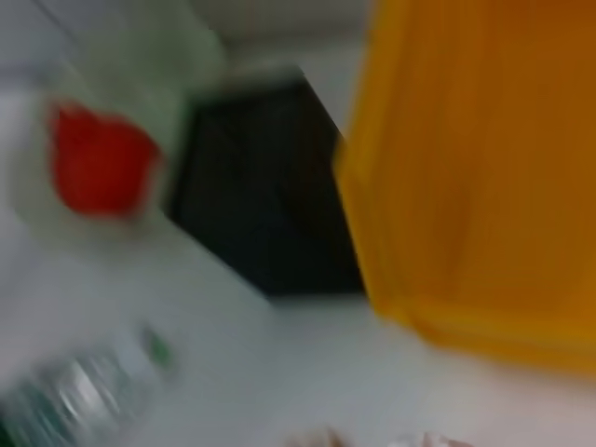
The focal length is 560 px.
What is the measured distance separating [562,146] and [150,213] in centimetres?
30.6

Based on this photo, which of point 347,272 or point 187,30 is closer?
point 347,272

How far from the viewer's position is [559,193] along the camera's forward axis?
1.026 feet

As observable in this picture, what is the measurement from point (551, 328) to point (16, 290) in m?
0.450

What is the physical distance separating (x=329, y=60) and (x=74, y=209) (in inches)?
9.18

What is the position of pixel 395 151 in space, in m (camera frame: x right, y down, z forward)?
(0.041, -0.033, 0.252)

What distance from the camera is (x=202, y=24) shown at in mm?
461

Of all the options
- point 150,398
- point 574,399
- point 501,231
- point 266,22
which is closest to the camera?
point 574,399

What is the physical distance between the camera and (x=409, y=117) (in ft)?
0.869

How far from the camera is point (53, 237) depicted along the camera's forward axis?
0.459 meters

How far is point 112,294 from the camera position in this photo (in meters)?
0.444

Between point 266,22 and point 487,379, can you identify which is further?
point 266,22

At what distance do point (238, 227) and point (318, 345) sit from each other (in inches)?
4.01

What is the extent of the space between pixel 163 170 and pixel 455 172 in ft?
0.827

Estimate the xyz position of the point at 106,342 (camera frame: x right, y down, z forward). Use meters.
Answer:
(-0.147, 0.088, 0.423)

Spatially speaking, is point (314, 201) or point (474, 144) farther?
point (474, 144)

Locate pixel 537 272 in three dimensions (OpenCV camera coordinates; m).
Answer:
(0.122, 0.025, 0.297)

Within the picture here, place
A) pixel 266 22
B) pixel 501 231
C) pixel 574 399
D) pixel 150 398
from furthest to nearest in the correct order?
pixel 266 22
pixel 150 398
pixel 501 231
pixel 574 399

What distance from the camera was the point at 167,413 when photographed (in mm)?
367

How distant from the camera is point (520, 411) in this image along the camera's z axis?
272 mm

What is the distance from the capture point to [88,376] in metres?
0.414

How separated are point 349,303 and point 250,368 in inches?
2.98

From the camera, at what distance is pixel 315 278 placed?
31.5 cm
